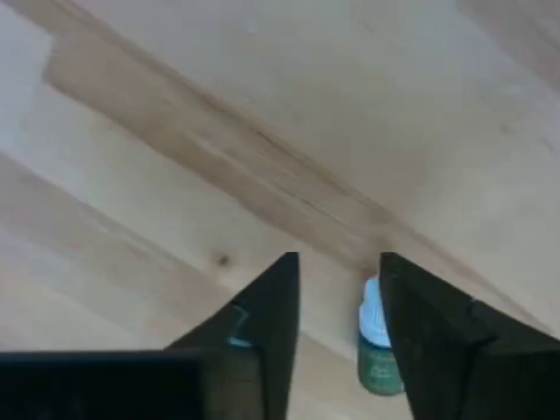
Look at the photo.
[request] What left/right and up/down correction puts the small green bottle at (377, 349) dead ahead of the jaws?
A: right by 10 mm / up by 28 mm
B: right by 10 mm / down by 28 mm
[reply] B
